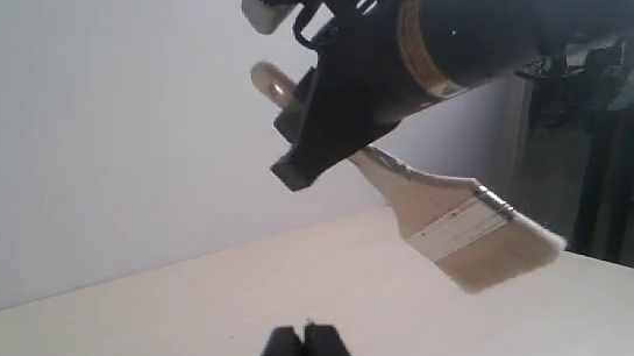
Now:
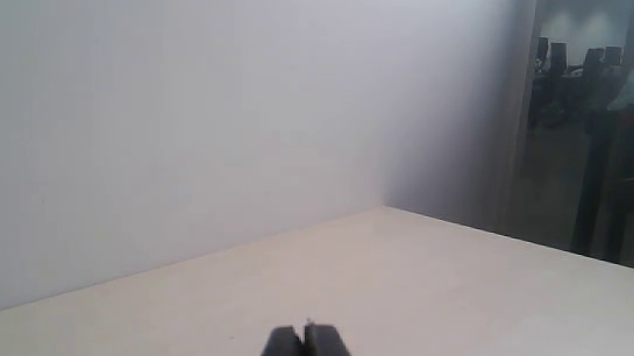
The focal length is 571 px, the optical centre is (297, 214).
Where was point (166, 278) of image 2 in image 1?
[167, 280]
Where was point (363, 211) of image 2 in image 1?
[364, 212]
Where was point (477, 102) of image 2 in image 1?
[478, 103]
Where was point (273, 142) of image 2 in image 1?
[274, 144]
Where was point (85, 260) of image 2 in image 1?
[86, 261]
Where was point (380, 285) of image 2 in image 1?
[381, 286]
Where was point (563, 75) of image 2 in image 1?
[564, 75]
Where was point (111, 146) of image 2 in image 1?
[111, 148]
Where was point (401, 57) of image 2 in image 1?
hidden
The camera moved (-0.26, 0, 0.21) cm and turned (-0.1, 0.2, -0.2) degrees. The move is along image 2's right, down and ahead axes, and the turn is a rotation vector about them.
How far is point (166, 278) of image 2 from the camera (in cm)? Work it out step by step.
Match in image 1: (167, 280)
Lens distortion: small
Corrected for the turn = (167, 280) rotated by (0.1, -0.2, 0.2) degrees = (165, 279)
Disparity in x = 165 - 166 = -1 px, too small to triangulate
Estimated depth ~ 76.9 cm
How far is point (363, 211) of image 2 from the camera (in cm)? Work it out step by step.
Match in image 1: (364, 212)
Lens distortion: small
Corrected for the turn = (364, 212) rotated by (0.1, -0.2, 0.2) degrees = (362, 211)
Disparity in x = 362 - 363 = -1 px, too small to triangulate
Estimated depth ~ 107.0 cm
